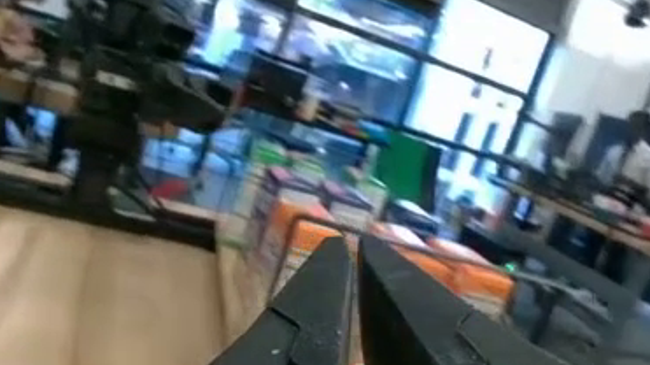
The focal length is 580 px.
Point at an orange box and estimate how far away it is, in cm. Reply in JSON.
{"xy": [482, 285], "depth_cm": 42.6}
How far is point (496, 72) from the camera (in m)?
4.62
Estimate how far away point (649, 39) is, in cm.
444.7
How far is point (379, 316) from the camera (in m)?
0.09
